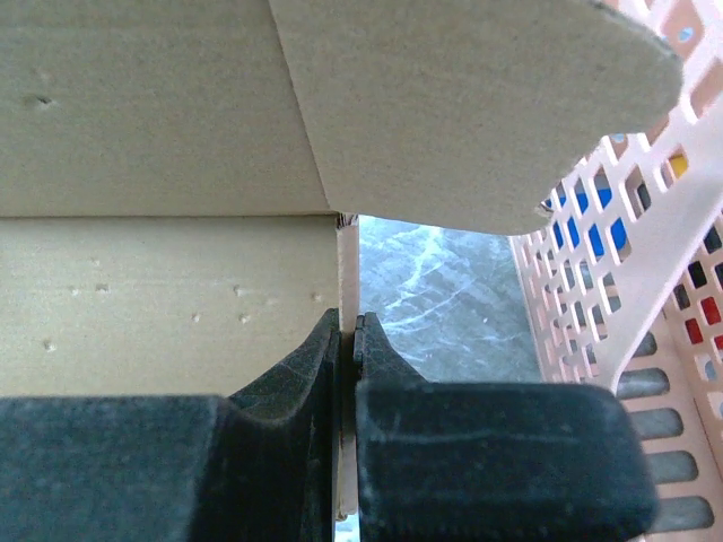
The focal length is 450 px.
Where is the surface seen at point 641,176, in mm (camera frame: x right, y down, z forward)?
(86, -29, 140)

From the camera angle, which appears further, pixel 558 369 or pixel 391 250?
pixel 391 250

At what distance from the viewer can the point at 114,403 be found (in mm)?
34

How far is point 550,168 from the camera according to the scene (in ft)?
0.267

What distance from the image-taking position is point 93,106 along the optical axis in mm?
86

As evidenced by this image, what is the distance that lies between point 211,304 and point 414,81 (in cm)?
14.8

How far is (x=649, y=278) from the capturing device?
0.442ft

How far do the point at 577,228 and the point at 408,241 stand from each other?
149 mm

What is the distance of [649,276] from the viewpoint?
0.135 meters

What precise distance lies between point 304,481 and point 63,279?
0.175 metres

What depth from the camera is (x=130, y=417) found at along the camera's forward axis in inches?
1.29

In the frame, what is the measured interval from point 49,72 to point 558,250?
0.210 metres

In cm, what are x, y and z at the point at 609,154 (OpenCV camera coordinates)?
(8.0, -3.8, 14.8)

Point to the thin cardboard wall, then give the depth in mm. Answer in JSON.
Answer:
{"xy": [170, 282], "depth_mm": 188}

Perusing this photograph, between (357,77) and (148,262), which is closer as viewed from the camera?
(357,77)

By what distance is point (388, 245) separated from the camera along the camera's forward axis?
0.326 meters

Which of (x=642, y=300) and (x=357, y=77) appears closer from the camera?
(x=357, y=77)

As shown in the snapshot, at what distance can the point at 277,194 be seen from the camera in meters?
0.113
